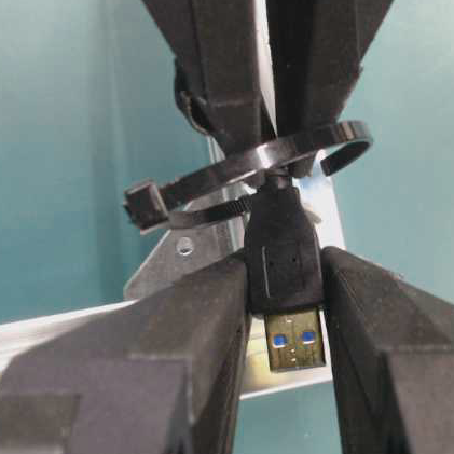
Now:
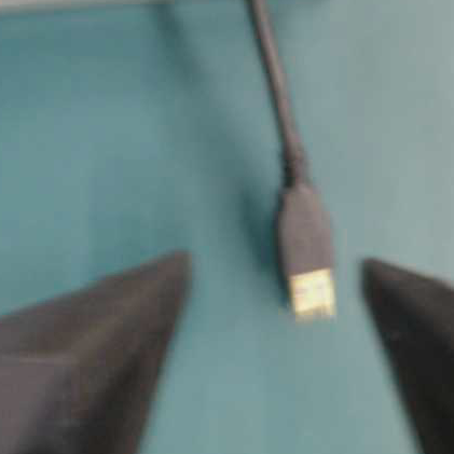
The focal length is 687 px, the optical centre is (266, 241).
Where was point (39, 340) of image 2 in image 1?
on the gripper
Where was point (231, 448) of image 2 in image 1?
out of view
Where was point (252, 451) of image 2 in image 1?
out of view
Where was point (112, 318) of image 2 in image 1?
on the gripper
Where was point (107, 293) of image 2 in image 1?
on the gripper
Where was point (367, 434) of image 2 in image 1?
out of view
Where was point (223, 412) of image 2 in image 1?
out of view
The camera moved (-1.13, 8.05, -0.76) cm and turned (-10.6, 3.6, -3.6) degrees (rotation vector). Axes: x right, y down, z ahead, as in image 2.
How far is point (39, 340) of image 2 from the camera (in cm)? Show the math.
Match in image 1: it moves with the camera, so can't triangulate
Depth by eye ≈ 10.6 cm
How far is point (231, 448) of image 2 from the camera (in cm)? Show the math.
Match in image 1: out of view, so can't triangulate
Depth by eye ≈ 21.5 cm
